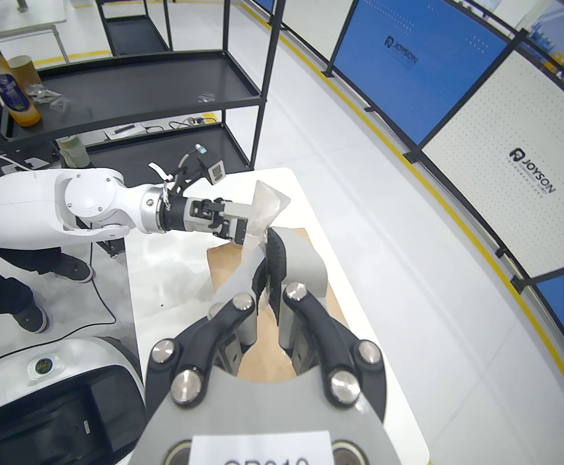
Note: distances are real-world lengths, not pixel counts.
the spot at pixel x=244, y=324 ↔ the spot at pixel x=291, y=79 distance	288.0 cm
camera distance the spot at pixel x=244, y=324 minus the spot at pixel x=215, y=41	-218.6 cm
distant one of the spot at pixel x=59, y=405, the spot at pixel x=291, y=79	The spot at pixel x=291, y=79
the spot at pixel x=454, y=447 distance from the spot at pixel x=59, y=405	172.9 cm
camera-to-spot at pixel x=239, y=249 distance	44.0 cm
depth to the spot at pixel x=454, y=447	97.9 cm
